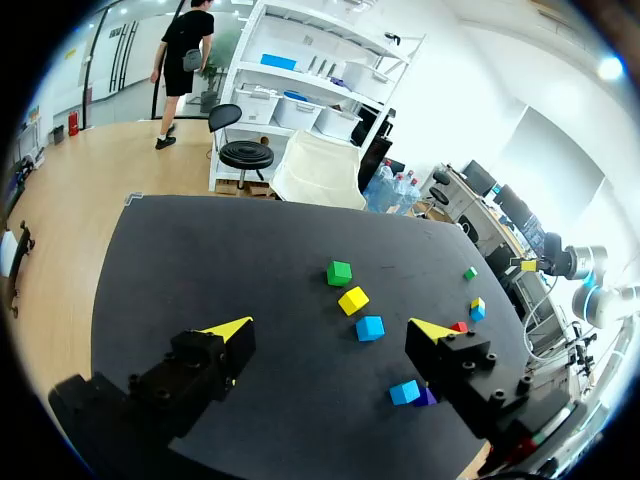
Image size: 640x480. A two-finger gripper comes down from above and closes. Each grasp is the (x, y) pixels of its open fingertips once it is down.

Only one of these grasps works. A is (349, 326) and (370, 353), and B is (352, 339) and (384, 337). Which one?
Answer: B

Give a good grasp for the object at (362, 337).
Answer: [[357, 317], [377, 343]]

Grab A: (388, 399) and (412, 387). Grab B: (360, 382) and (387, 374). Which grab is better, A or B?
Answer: A

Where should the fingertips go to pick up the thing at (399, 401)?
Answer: [[397, 379], [405, 406]]

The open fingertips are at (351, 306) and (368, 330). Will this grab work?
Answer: No

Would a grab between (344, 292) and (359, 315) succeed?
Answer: Yes

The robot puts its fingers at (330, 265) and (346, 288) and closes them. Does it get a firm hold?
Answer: Yes

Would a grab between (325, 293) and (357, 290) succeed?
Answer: No

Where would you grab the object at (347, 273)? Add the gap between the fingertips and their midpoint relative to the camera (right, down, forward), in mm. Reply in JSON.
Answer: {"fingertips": [[315, 272], [355, 281]], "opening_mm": 75, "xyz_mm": [12, 56, 357]}

